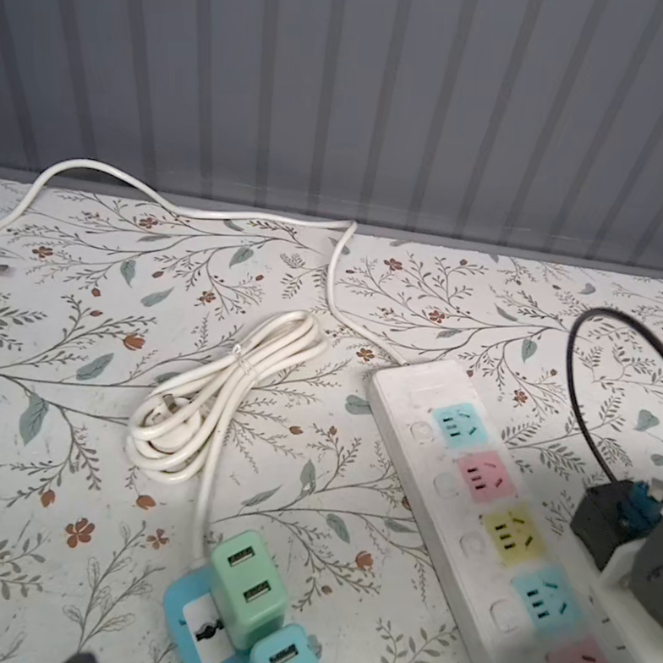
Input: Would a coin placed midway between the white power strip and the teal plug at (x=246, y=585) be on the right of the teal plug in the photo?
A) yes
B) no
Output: A
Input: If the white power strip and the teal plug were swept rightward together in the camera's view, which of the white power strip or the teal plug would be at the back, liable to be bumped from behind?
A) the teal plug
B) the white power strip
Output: A
